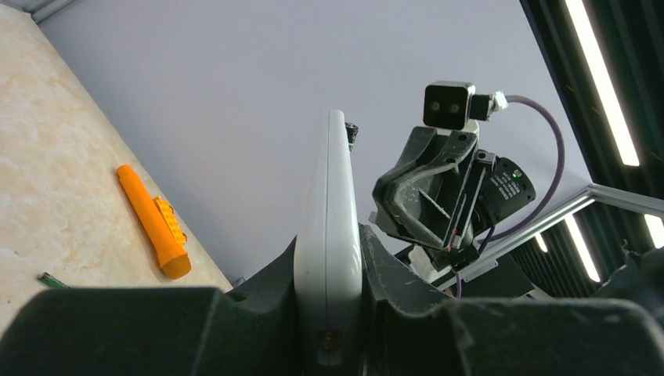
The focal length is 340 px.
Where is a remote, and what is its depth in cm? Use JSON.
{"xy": [328, 226], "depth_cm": 9.2}
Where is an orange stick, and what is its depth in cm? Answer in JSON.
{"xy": [154, 219], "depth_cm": 60.8}
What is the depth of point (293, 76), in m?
0.78
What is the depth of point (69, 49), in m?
0.72
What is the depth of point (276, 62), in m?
0.77
